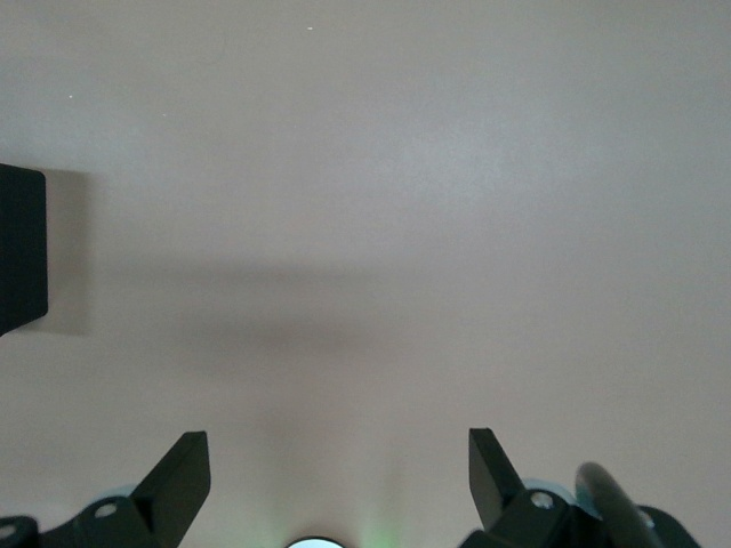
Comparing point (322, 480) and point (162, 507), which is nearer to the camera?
point (162, 507)

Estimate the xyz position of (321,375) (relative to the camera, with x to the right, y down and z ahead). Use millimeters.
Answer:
(-73, 155, 692)

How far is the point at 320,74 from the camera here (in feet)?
2.036

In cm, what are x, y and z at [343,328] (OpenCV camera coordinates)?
(-3.9, 8.0, 67.8)

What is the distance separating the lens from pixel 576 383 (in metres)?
0.674

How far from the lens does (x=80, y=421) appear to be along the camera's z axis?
72.6cm

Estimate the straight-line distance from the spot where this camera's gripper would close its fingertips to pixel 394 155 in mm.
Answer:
526

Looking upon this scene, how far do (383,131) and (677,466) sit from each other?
0.689 m

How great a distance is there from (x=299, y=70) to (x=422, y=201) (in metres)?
0.254

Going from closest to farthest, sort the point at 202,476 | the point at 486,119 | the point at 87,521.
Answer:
the point at 87,521 → the point at 202,476 → the point at 486,119

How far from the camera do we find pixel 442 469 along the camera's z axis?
709 millimetres

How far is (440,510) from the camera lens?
72.1 centimetres

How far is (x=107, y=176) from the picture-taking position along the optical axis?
65.8cm

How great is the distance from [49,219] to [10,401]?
316mm

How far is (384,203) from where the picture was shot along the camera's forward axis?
645 millimetres

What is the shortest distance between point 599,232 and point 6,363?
0.951 meters

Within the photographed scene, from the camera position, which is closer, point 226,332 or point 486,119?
point 486,119

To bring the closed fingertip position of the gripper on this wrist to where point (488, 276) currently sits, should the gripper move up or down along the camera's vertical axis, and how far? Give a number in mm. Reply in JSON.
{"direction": "up", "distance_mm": 58}

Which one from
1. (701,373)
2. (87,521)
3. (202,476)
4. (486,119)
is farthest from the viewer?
(701,373)

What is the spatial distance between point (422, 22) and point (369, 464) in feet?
2.188

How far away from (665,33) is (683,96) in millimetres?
87

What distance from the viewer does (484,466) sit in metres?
0.127

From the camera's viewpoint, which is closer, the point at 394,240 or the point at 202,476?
the point at 202,476

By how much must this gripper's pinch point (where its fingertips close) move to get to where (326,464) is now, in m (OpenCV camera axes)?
(-0.058, 0.247, 0.553)

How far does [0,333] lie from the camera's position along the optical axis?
0.593m

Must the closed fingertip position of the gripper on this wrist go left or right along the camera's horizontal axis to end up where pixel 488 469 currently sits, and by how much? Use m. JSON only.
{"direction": "right", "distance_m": 0.045}

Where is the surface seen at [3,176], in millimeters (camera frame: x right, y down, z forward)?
(-472, -129, 567)
